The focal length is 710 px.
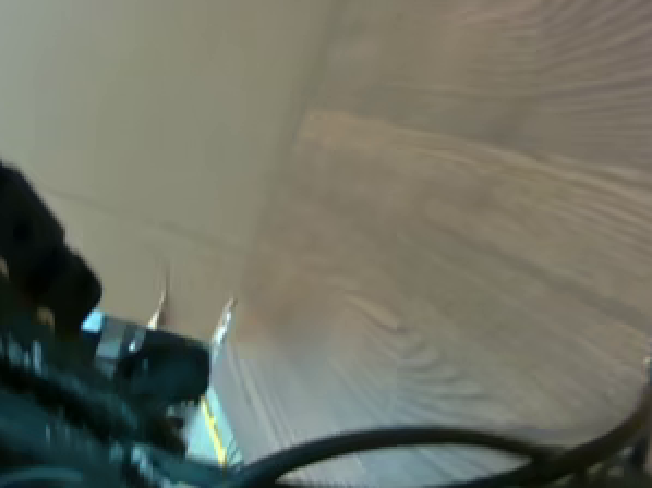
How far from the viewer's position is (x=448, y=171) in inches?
24.28

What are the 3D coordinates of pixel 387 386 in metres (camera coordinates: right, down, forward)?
(0.049, 0.119, 0.597)

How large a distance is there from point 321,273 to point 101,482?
658 mm

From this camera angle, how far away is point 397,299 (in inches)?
24.66

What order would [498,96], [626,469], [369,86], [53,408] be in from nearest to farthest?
[53,408]
[626,469]
[498,96]
[369,86]

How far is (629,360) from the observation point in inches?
15.56

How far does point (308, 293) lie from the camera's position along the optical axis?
80.0cm

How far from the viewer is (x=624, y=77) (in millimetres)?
466

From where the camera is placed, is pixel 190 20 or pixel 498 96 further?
pixel 190 20

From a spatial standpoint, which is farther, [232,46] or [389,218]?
[232,46]

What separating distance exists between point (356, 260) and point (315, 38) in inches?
16.81

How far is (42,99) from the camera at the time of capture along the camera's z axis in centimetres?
92.3

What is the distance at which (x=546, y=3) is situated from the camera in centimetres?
56.6

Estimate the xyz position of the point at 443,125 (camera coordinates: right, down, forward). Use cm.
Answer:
(10.3, -10.6, 64.9)

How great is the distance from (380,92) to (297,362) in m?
0.31

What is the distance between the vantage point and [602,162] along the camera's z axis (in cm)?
46.0

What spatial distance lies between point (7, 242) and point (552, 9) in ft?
1.58

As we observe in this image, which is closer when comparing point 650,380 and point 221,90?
point 650,380

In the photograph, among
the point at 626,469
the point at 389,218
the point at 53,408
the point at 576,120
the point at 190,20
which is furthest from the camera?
the point at 190,20

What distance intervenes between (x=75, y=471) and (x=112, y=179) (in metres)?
0.89

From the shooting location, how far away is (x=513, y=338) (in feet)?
1.57

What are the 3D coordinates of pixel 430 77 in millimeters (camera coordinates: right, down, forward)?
(98, -160, 699)

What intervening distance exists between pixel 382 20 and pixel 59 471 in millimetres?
788
